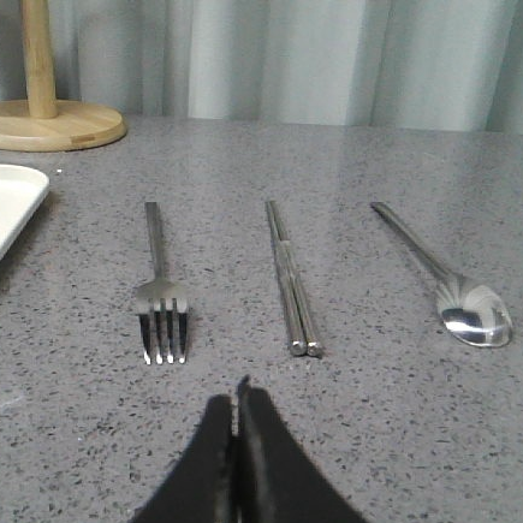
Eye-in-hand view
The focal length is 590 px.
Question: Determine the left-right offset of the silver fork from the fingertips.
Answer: 0.037 m to the left

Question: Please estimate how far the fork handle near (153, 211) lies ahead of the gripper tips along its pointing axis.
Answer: 0.289 m

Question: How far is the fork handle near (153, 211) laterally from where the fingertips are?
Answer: 0.056 m to the left

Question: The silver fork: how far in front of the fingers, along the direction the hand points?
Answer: 0.166 m

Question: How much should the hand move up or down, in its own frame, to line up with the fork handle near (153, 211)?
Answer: 0.028 m down

